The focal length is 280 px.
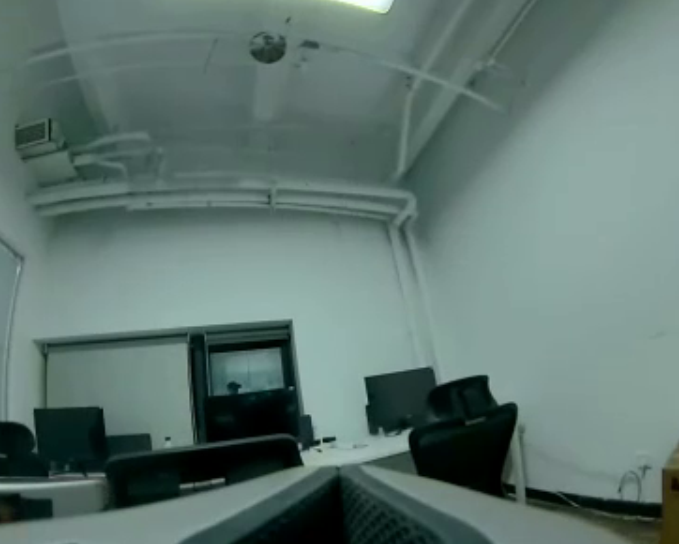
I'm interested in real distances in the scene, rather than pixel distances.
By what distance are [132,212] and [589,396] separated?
4102 mm

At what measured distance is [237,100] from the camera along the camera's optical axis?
2542 mm

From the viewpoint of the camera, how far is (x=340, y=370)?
7.617 feet

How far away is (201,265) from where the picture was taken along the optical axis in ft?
7.950

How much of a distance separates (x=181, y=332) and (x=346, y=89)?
2729 mm

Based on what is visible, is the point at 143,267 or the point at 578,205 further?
the point at 143,267

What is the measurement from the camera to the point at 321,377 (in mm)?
2240

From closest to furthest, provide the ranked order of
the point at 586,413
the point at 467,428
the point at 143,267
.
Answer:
1. the point at 467,428
2. the point at 586,413
3. the point at 143,267

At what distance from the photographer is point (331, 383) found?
2.239 m

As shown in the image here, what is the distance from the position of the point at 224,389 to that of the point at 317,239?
171.9 cm

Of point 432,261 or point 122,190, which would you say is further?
point 432,261

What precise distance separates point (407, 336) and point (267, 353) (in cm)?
138.7

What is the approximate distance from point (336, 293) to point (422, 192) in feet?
5.202

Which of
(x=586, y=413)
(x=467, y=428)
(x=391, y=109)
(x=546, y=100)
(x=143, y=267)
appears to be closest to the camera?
(x=467, y=428)

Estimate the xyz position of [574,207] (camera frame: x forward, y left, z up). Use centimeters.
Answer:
(166.1, -161.0, 50.9)

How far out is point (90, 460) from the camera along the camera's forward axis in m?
1.311

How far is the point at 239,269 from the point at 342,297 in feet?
3.245

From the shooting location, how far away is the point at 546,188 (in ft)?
6.123

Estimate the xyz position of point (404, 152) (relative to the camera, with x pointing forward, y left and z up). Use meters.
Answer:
(2.811, -0.644, 1.212)

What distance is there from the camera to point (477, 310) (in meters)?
2.404

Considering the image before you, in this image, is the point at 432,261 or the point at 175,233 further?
the point at 432,261

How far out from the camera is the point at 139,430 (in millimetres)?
1751

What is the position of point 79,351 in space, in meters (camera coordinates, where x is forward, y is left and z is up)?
(1.870, 2.262, -0.591)
